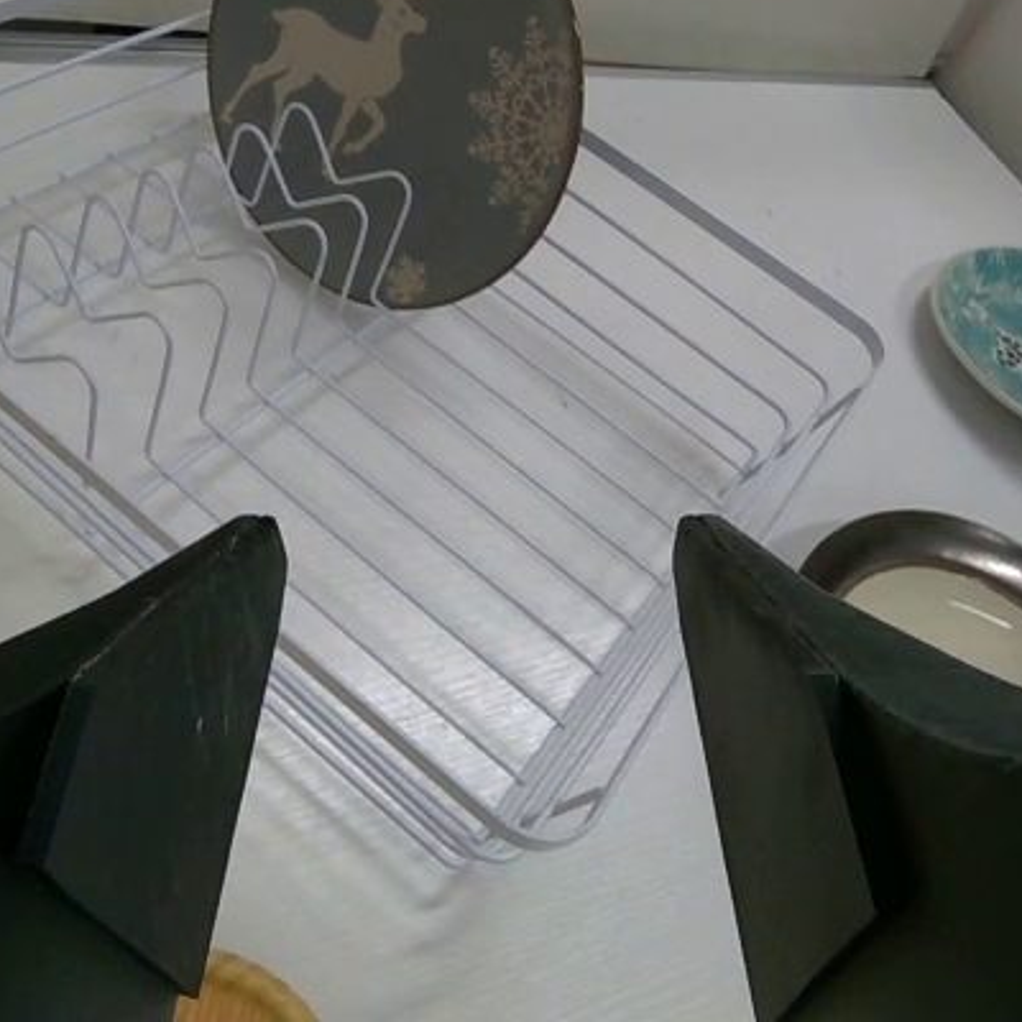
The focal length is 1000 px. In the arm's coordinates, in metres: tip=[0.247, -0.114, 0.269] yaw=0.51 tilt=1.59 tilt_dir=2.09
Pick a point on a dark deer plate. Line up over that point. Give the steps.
Dark deer plate: at (397, 75)
Where the gripper would land: (283, 948)
Gap right in the picture ≈ -0.011 m (measured parallel to the ground, though from here the point appears right of the landing spot)
Gap up in the picture ≈ 0.343 m
Picture right, in the arm's axes = (cos(yaw), sin(yaw)) = (cos(0.51), sin(0.51)) = (0.873, 0.488)
Picture up, in the arm's axes = (-sin(yaw), cos(yaw)) = (-0.488, 0.873)
Move = gap right * picture right + gap up * picture up = -0.011 * (0.873, 0.488) + 0.343 * (-0.488, 0.873) = (-0.177, 0.294) m
Target = tip + move = (0.247, -0.114) + (-0.177, 0.294) = (0.070, 0.180) m
Length of the move = sqrt((-0.177)^2 + 0.294^2) = 0.343 m
Lined up to begin with (within 0.02 m)? 0.343 >= 0.02, so no
